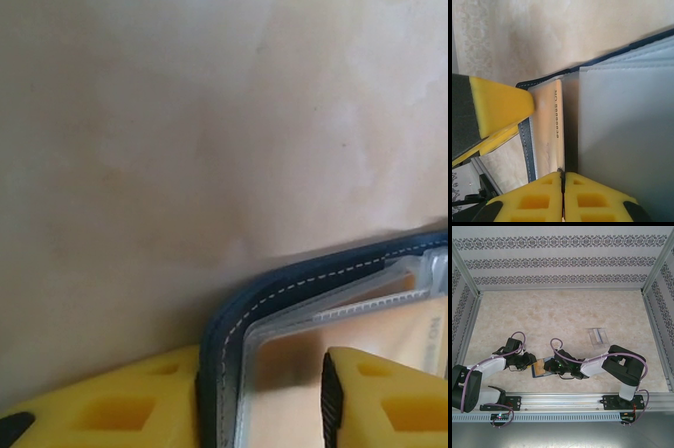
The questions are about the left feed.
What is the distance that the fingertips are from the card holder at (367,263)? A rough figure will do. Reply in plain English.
The straight-line distance between the gripper tips and the card holder at (367,263) is 3 centimeters.
